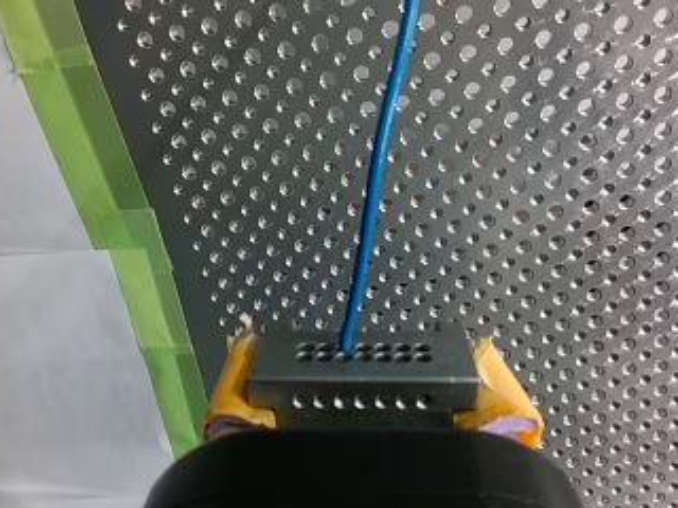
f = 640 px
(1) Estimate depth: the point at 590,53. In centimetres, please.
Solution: 34.3
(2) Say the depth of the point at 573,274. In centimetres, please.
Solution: 39.9
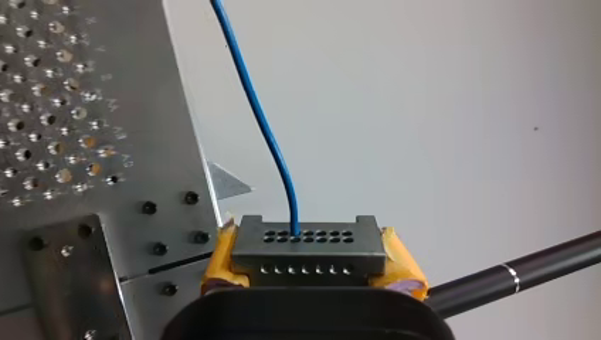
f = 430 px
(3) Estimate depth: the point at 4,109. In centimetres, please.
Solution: 28.6
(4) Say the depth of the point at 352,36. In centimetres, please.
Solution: 35.9
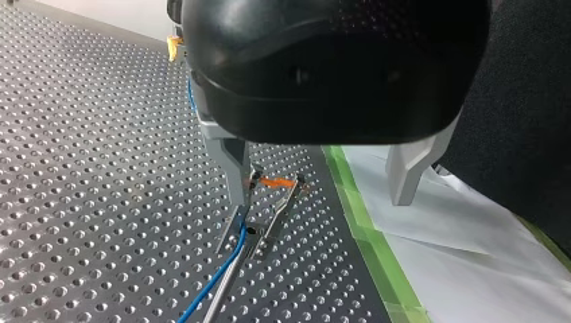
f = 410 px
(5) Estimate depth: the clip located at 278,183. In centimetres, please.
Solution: 22.2
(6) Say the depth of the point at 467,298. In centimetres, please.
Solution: 49.5
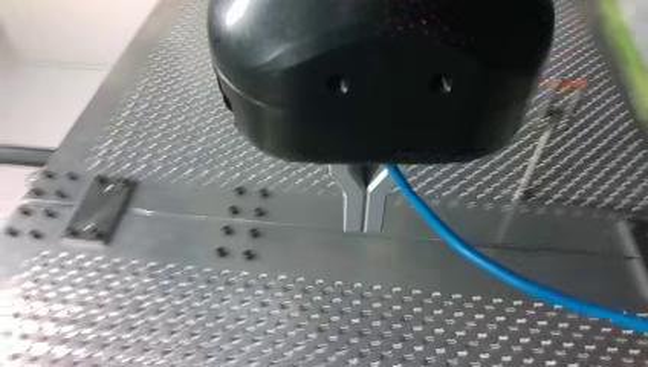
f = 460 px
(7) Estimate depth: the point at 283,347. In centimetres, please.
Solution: 43.6
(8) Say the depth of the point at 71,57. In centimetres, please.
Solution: 184.1
